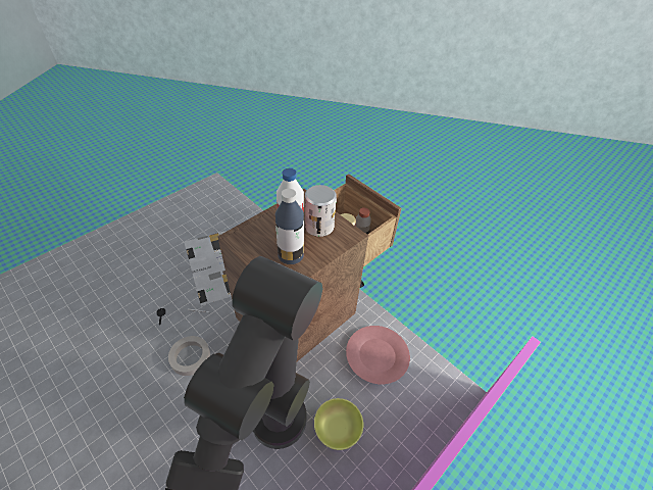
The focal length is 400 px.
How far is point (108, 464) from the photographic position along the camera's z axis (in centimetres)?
94.9

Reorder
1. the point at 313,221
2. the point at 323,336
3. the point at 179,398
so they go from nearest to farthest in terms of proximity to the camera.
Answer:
1. the point at 313,221
2. the point at 179,398
3. the point at 323,336

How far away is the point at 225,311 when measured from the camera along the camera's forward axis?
49.20 inches

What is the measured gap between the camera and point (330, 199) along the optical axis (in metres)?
0.927

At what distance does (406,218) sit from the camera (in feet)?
8.700

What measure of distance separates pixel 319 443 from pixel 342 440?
0.057 meters

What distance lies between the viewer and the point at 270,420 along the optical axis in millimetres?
927

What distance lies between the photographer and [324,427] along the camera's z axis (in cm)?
102.4

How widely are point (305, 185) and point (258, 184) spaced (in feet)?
1.087

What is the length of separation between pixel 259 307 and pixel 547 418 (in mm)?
1728

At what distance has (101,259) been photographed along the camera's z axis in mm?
1370

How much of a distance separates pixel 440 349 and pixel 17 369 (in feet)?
5.555

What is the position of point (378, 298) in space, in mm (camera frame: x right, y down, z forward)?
(283, 295, 2204)

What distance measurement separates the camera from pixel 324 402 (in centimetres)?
103.1

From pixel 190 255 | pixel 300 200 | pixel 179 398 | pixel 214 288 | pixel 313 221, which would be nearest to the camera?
pixel 300 200

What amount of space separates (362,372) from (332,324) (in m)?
0.159

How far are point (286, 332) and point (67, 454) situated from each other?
0.732 metres

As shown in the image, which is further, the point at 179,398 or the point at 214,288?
the point at 214,288

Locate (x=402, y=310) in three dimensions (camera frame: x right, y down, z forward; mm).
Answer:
(409, 354, 2157)

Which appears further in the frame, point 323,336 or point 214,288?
point 214,288

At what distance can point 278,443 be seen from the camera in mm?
964

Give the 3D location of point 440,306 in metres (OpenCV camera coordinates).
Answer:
(0.620, 0.337, 2.185)
